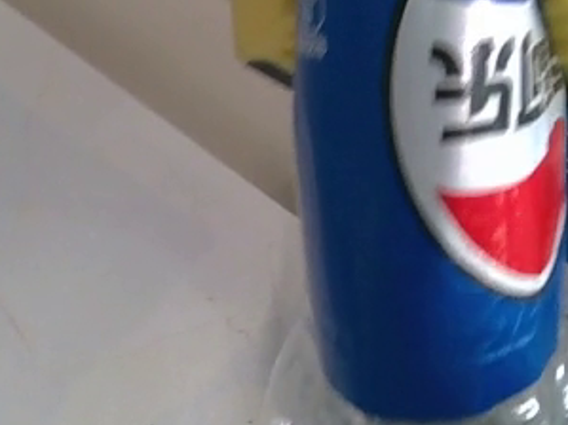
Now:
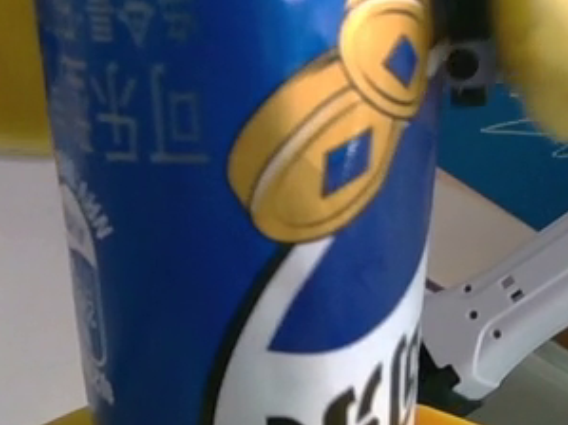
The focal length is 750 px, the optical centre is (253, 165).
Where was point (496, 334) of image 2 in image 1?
hidden
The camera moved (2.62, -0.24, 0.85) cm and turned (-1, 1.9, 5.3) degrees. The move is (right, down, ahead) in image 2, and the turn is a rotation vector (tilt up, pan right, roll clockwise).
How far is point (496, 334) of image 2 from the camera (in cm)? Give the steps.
Same point in image 1: hidden, so can't triangulate
Depth by eye: about 46.3 cm
